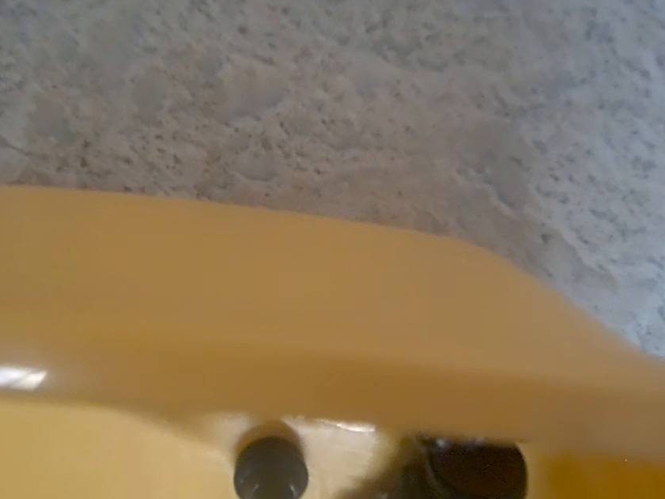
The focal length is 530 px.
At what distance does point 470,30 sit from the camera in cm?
9.2

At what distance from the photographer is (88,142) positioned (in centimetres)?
8.8

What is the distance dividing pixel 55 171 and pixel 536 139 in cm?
8.6

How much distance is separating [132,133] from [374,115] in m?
0.042

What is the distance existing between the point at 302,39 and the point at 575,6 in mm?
45

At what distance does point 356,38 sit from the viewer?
0.089 metres

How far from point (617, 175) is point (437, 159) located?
0.035 metres

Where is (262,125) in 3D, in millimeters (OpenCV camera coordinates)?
(-13, -20, 92)

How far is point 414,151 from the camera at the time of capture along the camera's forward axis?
0.098m

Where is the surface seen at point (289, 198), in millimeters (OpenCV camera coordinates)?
(-9, -8, 97)

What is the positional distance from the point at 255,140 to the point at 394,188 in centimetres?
2.7

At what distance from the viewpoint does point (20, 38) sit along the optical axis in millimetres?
81

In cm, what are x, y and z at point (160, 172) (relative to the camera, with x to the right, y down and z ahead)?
(-3.1, -1.3, 9.2)

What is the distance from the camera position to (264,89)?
0.090 meters

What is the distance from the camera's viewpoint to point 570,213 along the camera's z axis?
107mm

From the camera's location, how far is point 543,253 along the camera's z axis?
10.9 centimetres

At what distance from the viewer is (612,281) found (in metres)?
0.114
